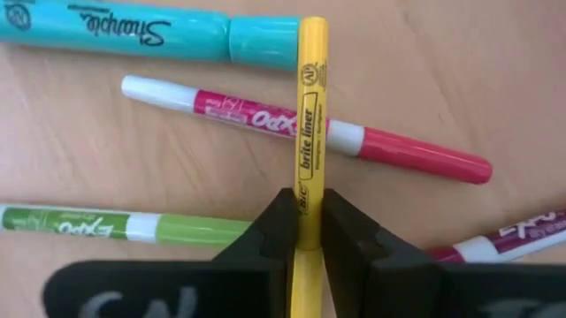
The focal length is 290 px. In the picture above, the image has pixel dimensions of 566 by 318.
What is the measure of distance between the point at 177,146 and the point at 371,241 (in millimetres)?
81

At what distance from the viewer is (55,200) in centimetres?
11.8

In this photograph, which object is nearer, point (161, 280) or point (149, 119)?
point (161, 280)

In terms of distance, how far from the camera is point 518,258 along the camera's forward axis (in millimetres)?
108

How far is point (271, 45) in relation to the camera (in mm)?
95

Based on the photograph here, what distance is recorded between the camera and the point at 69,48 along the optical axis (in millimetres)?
105

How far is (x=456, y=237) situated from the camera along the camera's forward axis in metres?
0.109

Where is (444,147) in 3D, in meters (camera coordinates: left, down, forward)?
(-0.061, -0.004, 0.107)

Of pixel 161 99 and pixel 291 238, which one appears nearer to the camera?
pixel 291 238

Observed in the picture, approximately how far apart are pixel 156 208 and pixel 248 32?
7.6 centimetres

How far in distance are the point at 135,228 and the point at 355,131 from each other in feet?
0.292

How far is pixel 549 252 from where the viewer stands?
10.7cm

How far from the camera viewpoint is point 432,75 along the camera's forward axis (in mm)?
106

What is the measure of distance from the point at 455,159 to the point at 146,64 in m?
0.120

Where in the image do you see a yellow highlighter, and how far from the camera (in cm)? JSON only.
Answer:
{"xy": [309, 106], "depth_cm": 8.9}

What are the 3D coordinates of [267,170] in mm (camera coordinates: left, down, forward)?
(5, 5, 112)

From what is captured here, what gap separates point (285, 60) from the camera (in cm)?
9.7
